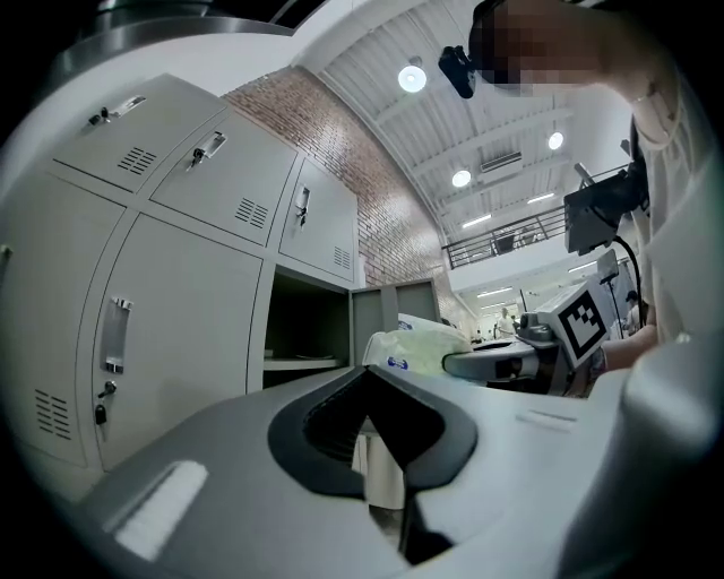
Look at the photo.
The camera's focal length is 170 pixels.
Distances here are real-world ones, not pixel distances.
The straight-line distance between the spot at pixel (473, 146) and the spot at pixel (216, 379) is 5.4 m.
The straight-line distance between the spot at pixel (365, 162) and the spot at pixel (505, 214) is 5.1 m.
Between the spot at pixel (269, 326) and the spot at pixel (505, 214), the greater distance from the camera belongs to the spot at pixel (505, 214).
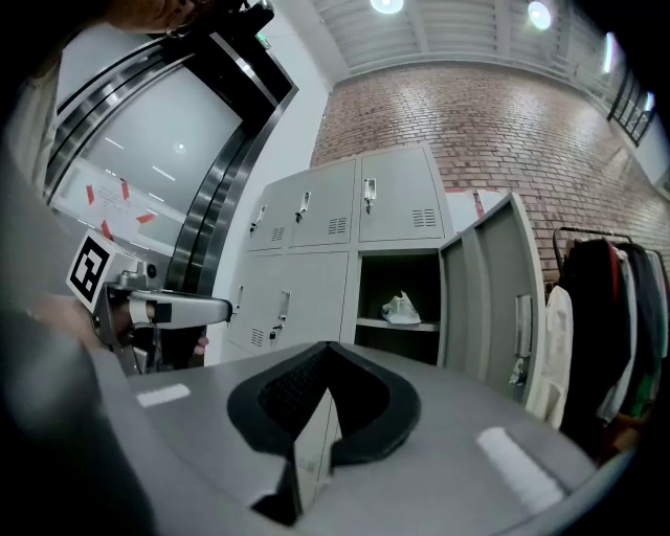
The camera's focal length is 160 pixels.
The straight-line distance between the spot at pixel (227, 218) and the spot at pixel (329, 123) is 1.8 m.
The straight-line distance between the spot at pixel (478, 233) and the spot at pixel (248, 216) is 1.0 m.
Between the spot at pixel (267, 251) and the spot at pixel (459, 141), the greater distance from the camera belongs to the spot at pixel (459, 141).
